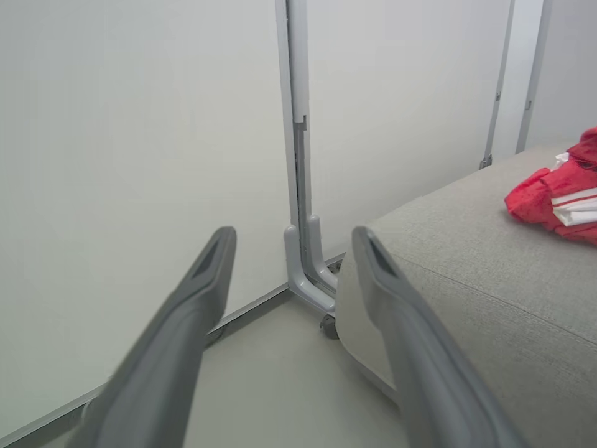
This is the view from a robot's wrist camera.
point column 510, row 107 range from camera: 129 cm
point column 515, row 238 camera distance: 42 cm
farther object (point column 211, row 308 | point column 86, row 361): Point column 86, row 361
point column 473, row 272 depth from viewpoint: 38 cm
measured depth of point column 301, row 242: 85 cm
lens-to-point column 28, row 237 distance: 45 cm
